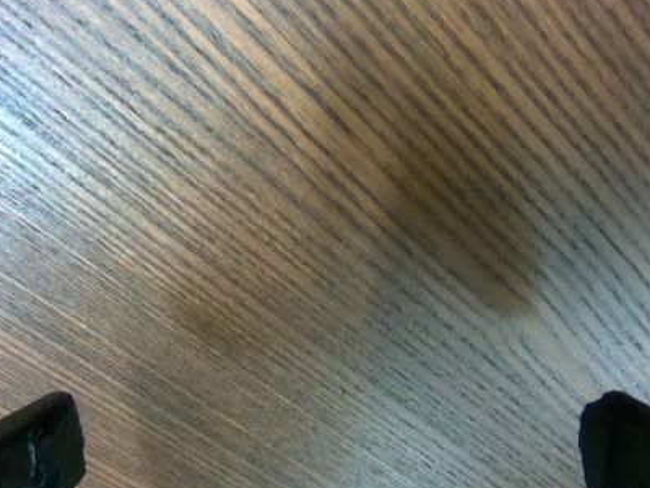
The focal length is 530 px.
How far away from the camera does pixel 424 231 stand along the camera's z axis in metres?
0.10

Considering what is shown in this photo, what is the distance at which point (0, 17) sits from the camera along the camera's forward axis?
91 millimetres

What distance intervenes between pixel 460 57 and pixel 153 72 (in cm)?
5.4

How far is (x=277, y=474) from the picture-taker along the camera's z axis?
13.5 cm

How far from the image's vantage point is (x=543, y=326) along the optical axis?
4.36 inches

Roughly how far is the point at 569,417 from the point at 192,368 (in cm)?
8.8

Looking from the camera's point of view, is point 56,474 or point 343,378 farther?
point 343,378

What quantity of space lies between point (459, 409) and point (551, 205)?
52mm

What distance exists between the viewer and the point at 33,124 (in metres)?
0.10

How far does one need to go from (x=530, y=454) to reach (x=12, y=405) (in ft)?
0.41

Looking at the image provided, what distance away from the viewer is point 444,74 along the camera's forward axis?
9.0cm

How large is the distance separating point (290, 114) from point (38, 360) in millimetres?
83

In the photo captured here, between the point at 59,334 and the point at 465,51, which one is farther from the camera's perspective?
the point at 59,334

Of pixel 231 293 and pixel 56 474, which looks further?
pixel 231 293

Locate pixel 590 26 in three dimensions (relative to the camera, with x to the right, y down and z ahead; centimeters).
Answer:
(4.4, -3.6, 8.5)

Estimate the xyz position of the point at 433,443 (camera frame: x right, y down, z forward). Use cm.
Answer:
(2.6, 4.8, 12.7)

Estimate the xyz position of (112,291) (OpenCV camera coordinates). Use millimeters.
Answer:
(-45, 10, 114)

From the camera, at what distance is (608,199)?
9.8 cm

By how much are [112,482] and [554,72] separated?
0.465 feet

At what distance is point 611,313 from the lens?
0.356ft

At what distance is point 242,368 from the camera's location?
12.1 centimetres
